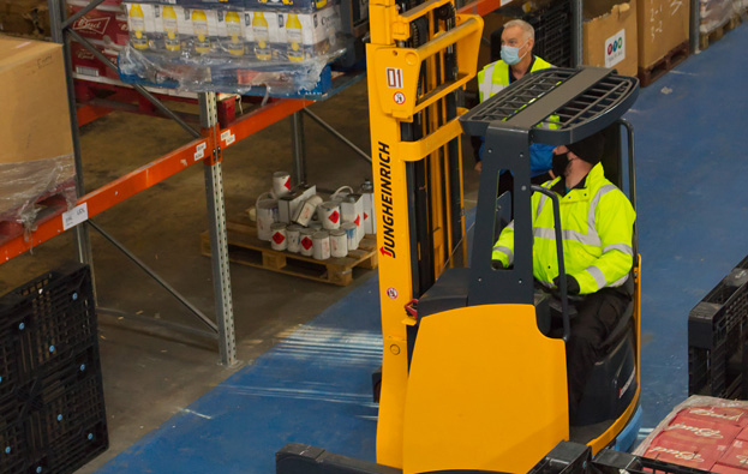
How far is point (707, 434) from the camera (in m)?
4.711
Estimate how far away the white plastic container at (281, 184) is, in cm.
1019.5
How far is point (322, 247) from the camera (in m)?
9.484
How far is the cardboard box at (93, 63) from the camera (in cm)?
784.0
